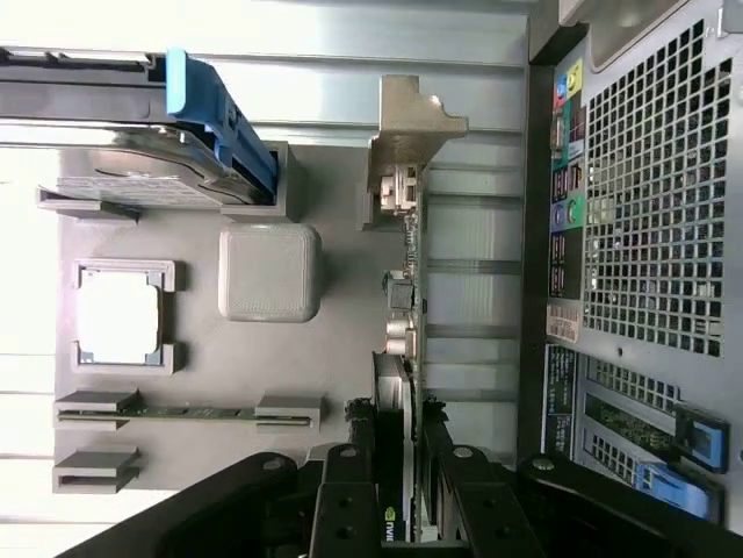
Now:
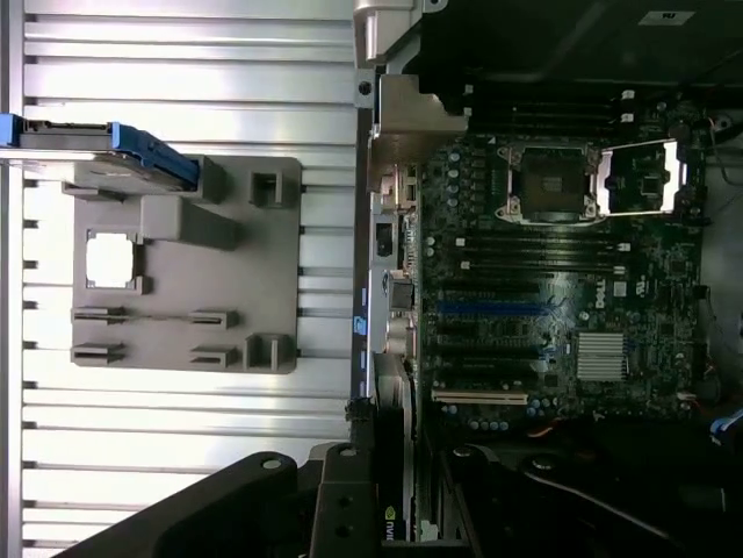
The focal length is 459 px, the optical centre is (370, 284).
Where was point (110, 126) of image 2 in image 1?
[159, 62]
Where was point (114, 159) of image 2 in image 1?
[157, 145]
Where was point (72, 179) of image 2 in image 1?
[55, 184]
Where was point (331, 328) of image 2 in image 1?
[475, 420]
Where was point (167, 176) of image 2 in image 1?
[241, 179]
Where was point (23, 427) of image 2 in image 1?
out of view
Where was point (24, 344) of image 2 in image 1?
out of view
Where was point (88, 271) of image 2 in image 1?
[81, 337]
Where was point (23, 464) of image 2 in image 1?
out of view
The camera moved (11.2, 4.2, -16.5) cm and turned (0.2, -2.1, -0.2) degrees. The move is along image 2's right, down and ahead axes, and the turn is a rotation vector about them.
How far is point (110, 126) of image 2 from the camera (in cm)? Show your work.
In image 1: (159, 62)
Lens distortion: small
Corrected for the turn = (159, 62) rotated by (-0.2, 2.1, 0.2) degrees = (180, 67)
Disparity in x = 180 - 110 = 70 px
Pixels from centre = 180 - 370 = -190 px
Depth = (focal length * move right - pixels from centre * move ahead) / disparity = (459 * 11.2 - (-190) * (-16.5)) / 70 = (5140.8 - 3135) / 70 = 2005.8 / 70 = 28.7 cm
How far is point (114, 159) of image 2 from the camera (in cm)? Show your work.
In image 1: (157, 145)
Lens distortion: small
Corrected for the turn = (157, 145) rotated by (-0.2, 2.1, 0.2) degrees = (178, 148)
Disparity in x = 178 - 114 = 64 px
Pixels from centre = 178 - 370 = -192 px
Depth = (focal length * move right - pixels from centre * move ahead) / disparity = (459 * 11.2 - (-192) * (-16.5)) / 64 = (5140.8 - 3168) / 64 = 1972.8 / 64 = 30.8 cm
